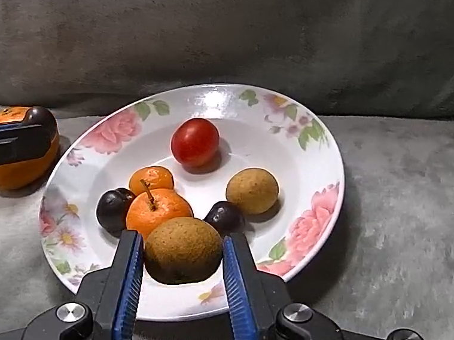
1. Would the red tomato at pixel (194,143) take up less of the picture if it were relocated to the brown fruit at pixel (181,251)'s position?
No.
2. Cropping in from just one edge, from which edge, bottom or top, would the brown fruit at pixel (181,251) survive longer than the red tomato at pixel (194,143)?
Top.
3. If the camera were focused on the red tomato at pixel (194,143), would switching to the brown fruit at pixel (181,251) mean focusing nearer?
Yes.
